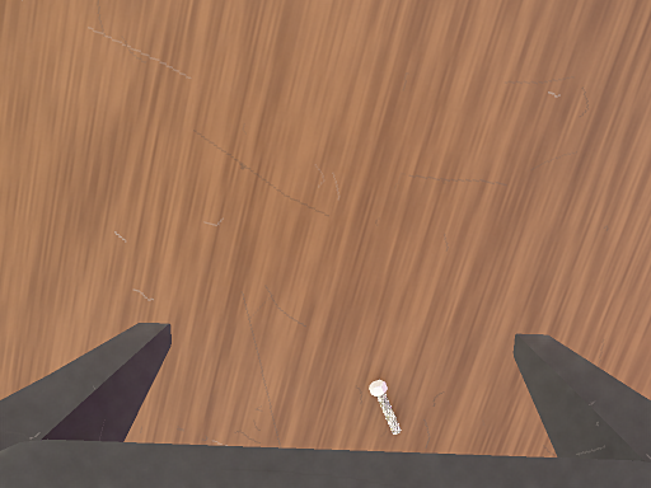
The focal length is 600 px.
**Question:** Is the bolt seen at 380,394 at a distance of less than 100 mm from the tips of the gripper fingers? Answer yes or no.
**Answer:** yes

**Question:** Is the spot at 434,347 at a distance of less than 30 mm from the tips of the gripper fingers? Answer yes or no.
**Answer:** no

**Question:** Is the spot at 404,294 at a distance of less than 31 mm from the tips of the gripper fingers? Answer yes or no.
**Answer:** no

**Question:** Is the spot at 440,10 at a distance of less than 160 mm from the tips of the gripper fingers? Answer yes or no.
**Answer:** yes

